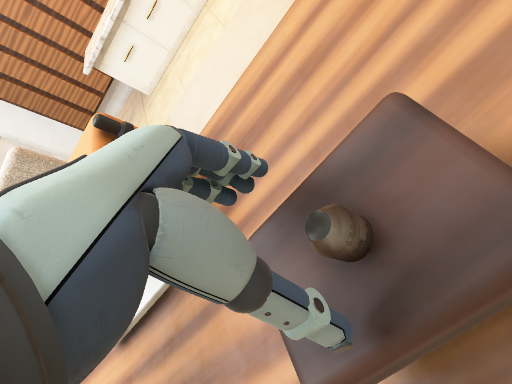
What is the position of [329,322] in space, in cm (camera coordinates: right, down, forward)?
(2.6, 4.6, 10.8)

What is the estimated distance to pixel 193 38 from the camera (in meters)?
2.78

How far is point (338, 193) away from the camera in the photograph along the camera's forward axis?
0.16 metres

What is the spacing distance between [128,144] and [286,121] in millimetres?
246

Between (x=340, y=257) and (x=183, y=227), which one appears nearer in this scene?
(x=183, y=227)

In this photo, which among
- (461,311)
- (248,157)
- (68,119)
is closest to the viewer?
(461,311)

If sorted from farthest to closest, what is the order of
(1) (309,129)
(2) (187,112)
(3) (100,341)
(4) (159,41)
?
(4) (159,41), (2) (187,112), (1) (309,129), (3) (100,341)

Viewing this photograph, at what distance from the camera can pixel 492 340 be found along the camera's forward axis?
156 millimetres

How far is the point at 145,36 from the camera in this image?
281.0 cm

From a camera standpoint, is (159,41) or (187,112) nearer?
(187,112)

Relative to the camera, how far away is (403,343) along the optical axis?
0.12m

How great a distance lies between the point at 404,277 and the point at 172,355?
1.023 feet

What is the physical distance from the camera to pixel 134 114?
3.43m

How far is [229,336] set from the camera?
0.955ft

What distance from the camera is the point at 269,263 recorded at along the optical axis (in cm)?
17.8

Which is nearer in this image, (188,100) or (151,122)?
(188,100)

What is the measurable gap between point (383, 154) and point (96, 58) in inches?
126.53

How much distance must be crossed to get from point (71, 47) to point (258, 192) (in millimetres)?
3756

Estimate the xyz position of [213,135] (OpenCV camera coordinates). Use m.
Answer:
(-0.059, -0.078, 0.423)

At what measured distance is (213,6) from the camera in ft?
8.70

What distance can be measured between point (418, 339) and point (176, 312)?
1.009 feet

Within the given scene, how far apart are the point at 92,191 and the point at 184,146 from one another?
0.05 metres

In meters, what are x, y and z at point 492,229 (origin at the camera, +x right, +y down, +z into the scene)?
(0.083, 0.013, 0.107)
